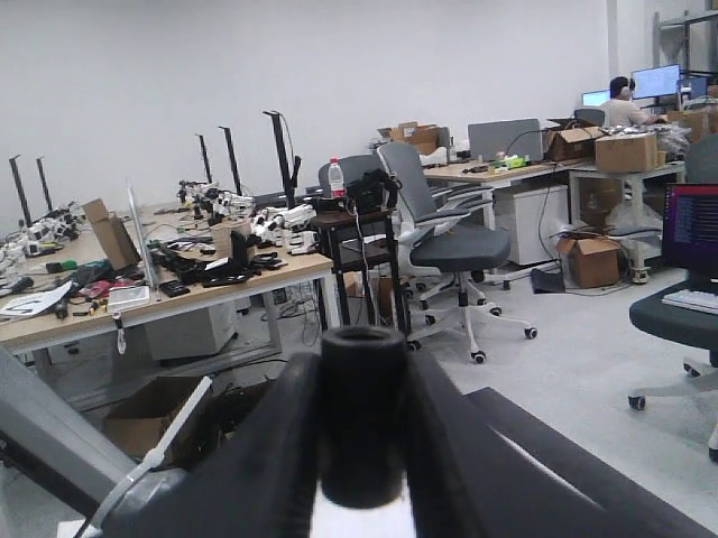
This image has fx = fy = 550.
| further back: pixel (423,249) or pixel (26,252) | pixel (423,249) |
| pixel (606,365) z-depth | 241 cm |
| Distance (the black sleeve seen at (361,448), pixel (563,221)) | 396 cm |
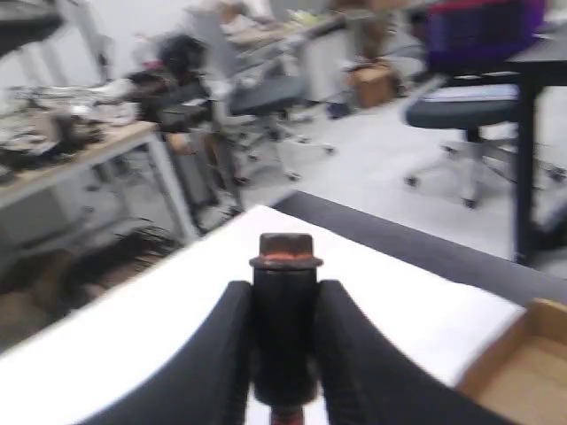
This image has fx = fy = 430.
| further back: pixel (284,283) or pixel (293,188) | pixel (293,188) |
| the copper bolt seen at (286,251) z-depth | 11 cm |
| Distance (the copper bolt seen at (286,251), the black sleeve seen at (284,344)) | 2 cm |
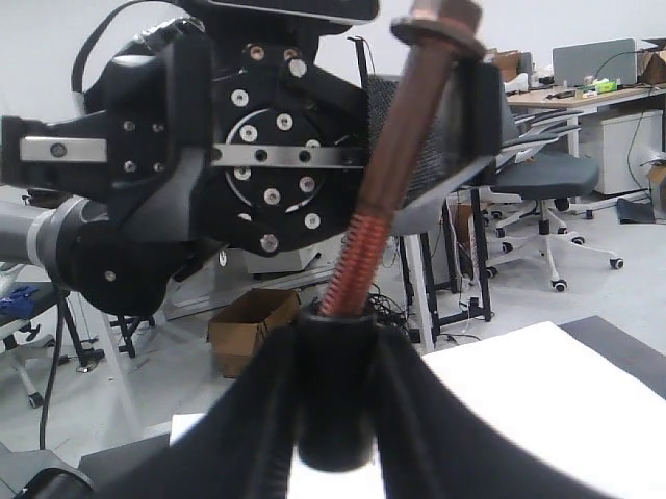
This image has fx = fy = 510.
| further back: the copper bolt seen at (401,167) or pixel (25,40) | pixel (25,40) |
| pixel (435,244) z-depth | 251 cm |
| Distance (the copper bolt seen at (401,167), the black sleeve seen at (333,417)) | 5 cm |
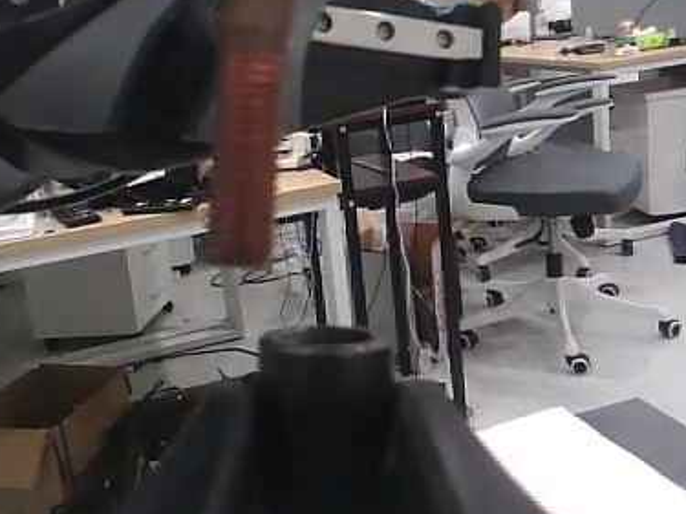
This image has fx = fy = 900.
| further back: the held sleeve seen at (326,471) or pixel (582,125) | pixel (582,125) |
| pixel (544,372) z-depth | 257 cm |
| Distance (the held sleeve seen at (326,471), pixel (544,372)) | 255 cm |
